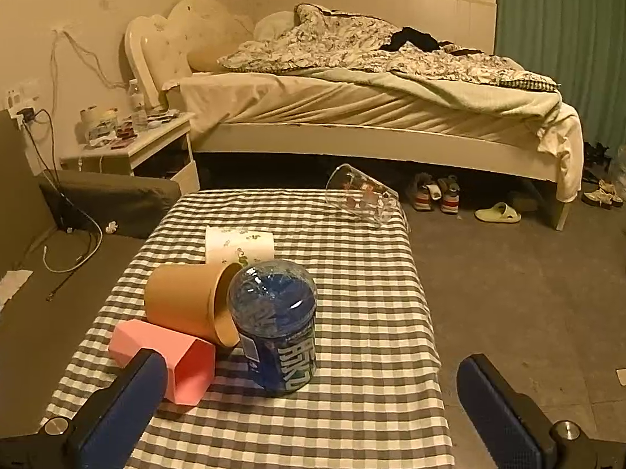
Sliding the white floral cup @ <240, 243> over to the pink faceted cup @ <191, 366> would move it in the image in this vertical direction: down.
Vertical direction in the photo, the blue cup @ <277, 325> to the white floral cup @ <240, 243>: up.
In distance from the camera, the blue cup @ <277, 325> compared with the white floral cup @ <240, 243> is closer.
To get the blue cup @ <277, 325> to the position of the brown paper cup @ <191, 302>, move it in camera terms 8.5 centimeters left, 0.9 centimeters up and 4.9 centimeters forward.
